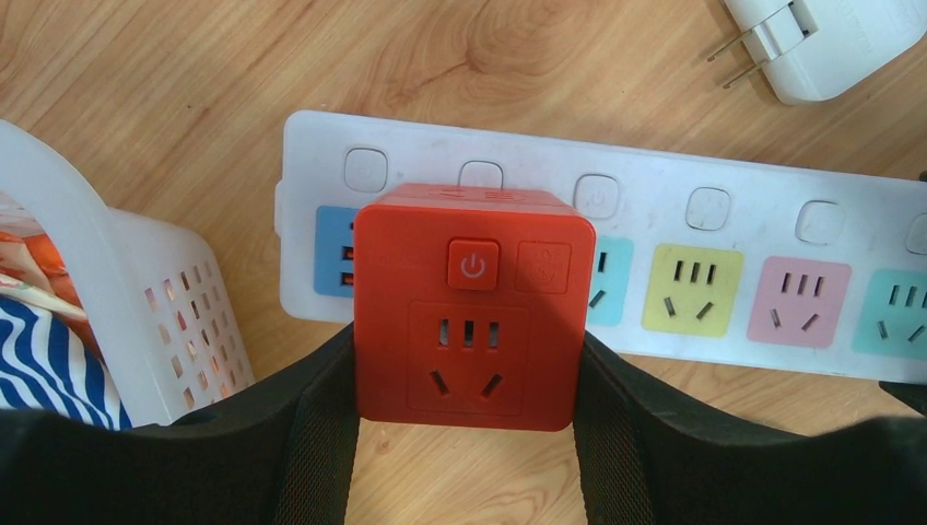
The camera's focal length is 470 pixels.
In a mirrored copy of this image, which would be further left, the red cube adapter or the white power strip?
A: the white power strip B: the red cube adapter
A
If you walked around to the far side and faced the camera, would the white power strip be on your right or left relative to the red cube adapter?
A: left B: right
A
